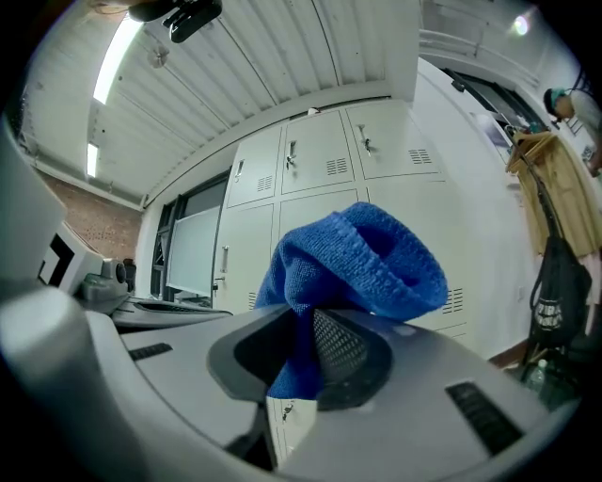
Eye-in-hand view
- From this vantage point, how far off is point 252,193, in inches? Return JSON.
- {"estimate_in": 22.4}
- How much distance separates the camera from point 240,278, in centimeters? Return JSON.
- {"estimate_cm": 49.3}
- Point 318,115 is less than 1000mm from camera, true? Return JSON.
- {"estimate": true}
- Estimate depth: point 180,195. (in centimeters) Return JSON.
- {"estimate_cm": 255.2}
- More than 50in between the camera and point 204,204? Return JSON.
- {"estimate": true}
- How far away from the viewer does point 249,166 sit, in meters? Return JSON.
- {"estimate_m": 0.626}
